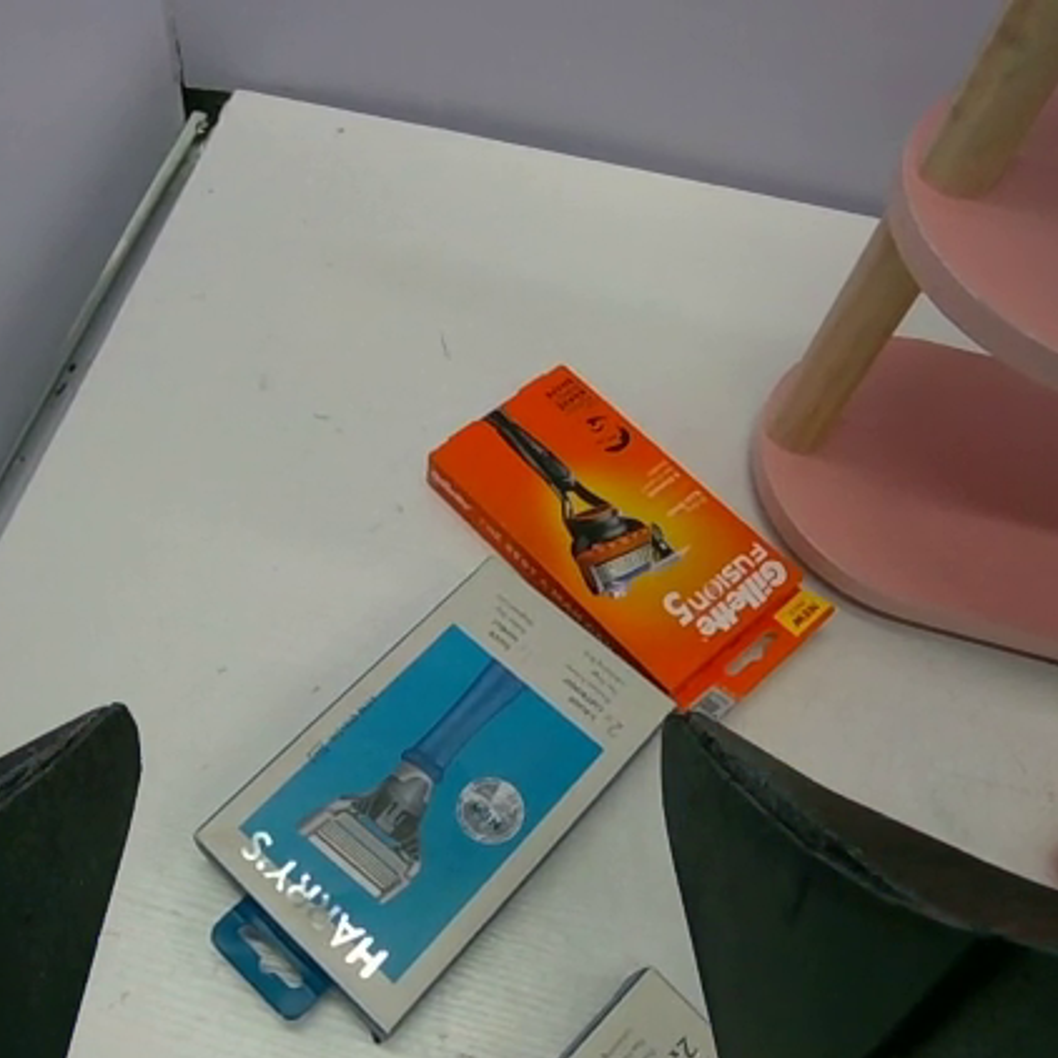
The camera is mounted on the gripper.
Is the breadth of the box seen at (382, 838) smaller than 230 millimetres? Yep
Guess the length of the box seen at (382, 838). A rough figure will do. Tell me briefly. Looks like 206 millimetres.
Pick the nearer of the orange pack seen at (577, 500) and the box seen at (382, 838). Tell me briefly. The box sits closer.
If you measured the orange pack seen at (577, 500) with a tape, what would you get along its longest side? A rough figure will do. Tell me briefly. It comes to about 193 millimetres.
